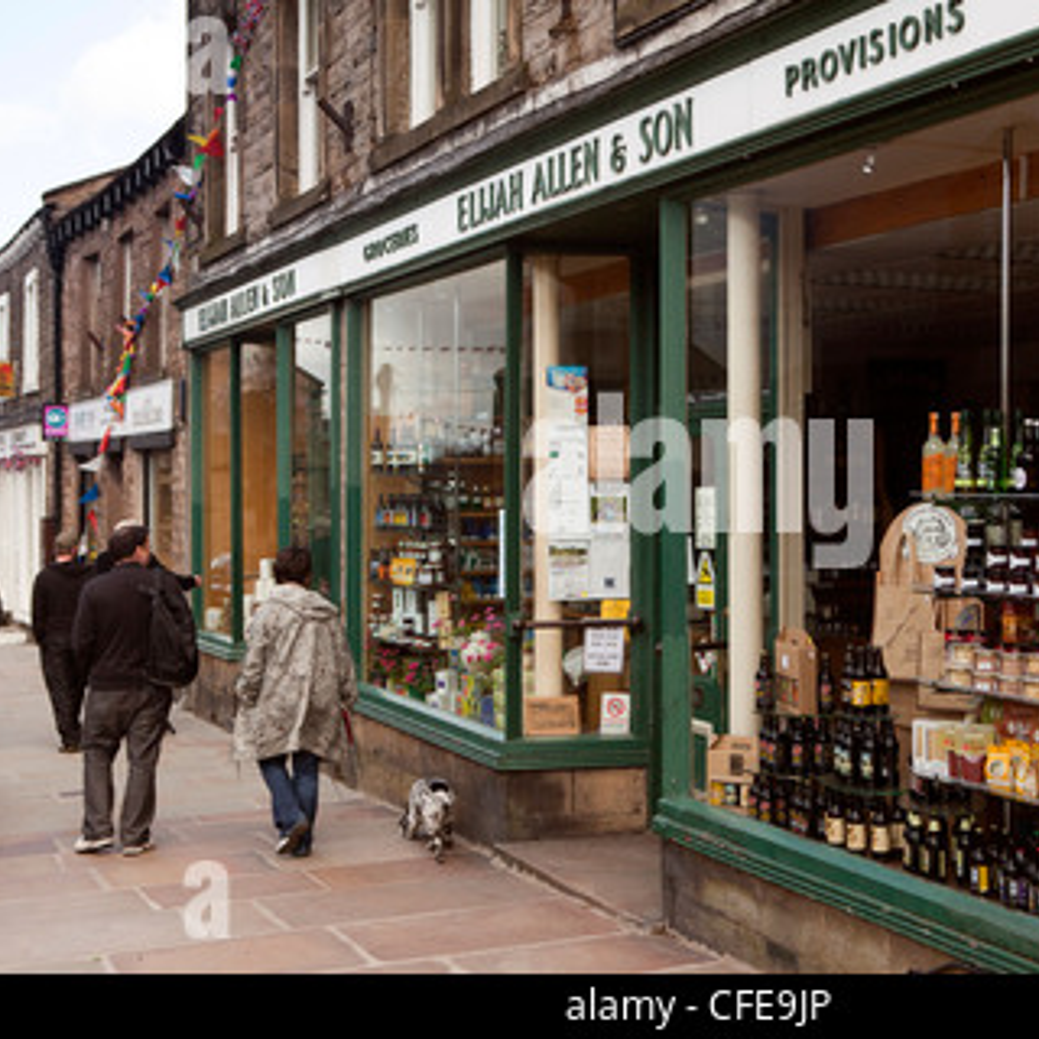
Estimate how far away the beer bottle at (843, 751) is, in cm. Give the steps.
Edge pixels: (843, 715), (843, 779)
True size ~ 27.6 cm
Apparent size = 779 - 715 = 64 px
Focal length ~ 1540 px
Depth = focal length * true size / apparent size = 1540 * 27.6 / 64 = 664.1 cm
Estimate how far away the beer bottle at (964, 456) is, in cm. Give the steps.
Edge pixels: (961, 411), (965, 491)
True size ~ 31.7 cm
Apparent size = sqrt((965 - 961)**2 + (491 - 411)**2) = 80 px
Depth = focal length * true size / apparent size = 1540 * 31.7 / 80 = 610.2 cm
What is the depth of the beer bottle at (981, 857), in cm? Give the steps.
Edge pixels: (980, 828), (982, 896)
True size ~ 24.7 cm
Apparent size = sqrt((982 - 980)**2 + (896 - 828)**2) = 68 px
Depth = focal length * true size / apparent size = 1540 * 24.7 / 68 = 559.4 cm
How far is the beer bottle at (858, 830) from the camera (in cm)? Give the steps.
Edge pixels: (856, 802), (856, 853)
True size ~ 20.9 cm
Apparent size = 853 - 802 = 51 px
Depth = focal length * true size / apparent size = 1540 * 20.9 / 51 = 631.1 cm
